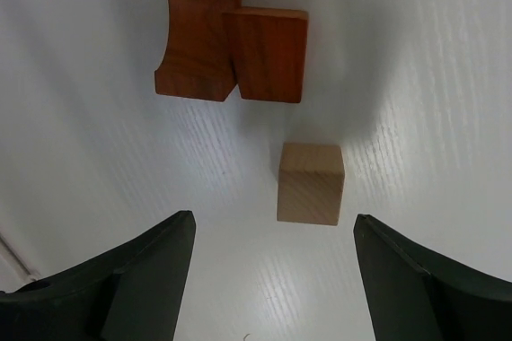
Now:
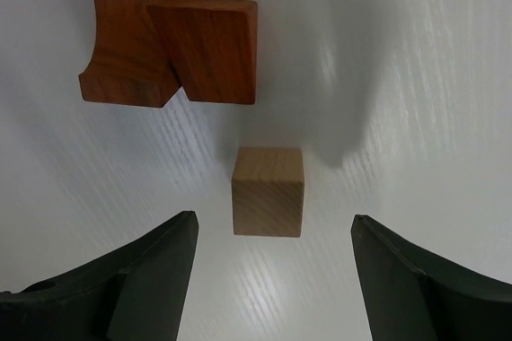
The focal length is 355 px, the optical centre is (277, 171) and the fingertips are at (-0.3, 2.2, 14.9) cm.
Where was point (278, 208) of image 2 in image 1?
[319, 197]
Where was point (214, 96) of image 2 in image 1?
[265, 95]
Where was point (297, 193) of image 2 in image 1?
[338, 183]
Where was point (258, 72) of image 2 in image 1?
[305, 73]
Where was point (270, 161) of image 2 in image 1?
[313, 154]
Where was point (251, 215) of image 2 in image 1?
[294, 203]
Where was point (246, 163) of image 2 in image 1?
[291, 156]
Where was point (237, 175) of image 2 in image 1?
[284, 166]
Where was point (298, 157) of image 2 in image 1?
[338, 152]
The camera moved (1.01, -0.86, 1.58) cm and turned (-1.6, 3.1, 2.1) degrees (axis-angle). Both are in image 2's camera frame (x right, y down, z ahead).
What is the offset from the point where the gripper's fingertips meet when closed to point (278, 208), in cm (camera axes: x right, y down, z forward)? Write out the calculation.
Same point in image 1: (319, 197)
Lens distortion: small
Corrected for the turn = (319, 197) rotated by (1.6, -3.1, -2.1) degrees = (300, 186)
Parallax in x = 300 - 278 = 22 px
Pixels from centre = 300 - 277 = 23 px
Depth = (focal length · move right - pixels from centre · move ahead) / parallax = (355 · 1.01 - 23 · 1.58) / 22 = (358.55 - 36.34) / 22 = 322.21 / 22 = 14.6 cm
Right of the camera = (x - centre x) · depth / focal length = (278 - 277) · 14.6 / 355 = 0.0 cm
Down from the camera = (y - centre y) · depth / focal length = (208 - 171) · 14.6 / 355 = 1.5 cm
Offset = (right, down, depth) - fingertips = (0.0, 1.5, 14.6) - (-0.3, 2.2, 14.9) = (0.3, -0.7, -0.3) cm
Would the fingertips close on that exact spot? yes
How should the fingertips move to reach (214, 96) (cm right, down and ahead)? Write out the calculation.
Same point in image 1: (265, 95)
Lens distortion: small
Corrected for the turn = (265, 95) rotated by (1.6, -3.1, -2.1) degrees = (243, 85)
Parallax in x = 243 - 214 = 29 px
Pixels from centre = 243 - 277 = -34 px
Depth = (focal length · move right - pixels from centre · move ahead) / parallax = (355 · 1.01 - (-34) · 1.58) / 29 = (358.55 - (-53.72)) / 29 = 412.27 / 29 = 14.2 cm
Right of the camera = (x - centre x) · depth / focal length = (214 - 277) · 14.2 / 355 = -2.5 cm
Down from the camera = (y - centre y) · depth / focal length = (96 - 171) · 14.2 / 355 = -3.0 cm
Offset = (right, down, depth) - fingertips = (-2.5, -3.0, 14.2) - (-0.3, 2.2, 14.9) = (-2.2, -5.2, -0.7) cm
Would the fingertips close on that exact spot? no
